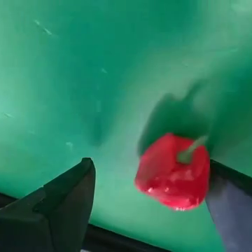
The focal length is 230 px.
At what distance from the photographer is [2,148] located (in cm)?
13.6

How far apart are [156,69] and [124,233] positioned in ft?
0.45

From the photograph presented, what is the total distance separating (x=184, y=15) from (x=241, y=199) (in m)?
0.06

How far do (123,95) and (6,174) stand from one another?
106 mm

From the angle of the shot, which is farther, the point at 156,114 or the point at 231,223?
the point at 156,114

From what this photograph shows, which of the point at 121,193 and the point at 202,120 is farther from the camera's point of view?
the point at 121,193

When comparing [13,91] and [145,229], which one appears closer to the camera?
[13,91]

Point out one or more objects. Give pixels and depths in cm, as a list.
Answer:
- small red pepper (174, 173): 9.1 cm

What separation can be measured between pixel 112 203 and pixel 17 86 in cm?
9.5

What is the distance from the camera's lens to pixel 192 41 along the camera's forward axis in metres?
0.08

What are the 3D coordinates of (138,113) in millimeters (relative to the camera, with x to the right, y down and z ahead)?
(6, -6, 105)

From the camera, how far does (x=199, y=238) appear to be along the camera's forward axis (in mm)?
163

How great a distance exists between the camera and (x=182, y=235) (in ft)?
0.54

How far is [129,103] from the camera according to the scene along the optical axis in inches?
4.02

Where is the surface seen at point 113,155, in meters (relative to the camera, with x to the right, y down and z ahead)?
(-0.007, 0.016, 0.125)

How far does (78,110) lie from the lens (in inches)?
4.30

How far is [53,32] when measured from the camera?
88 millimetres

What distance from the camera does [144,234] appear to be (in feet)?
0.56
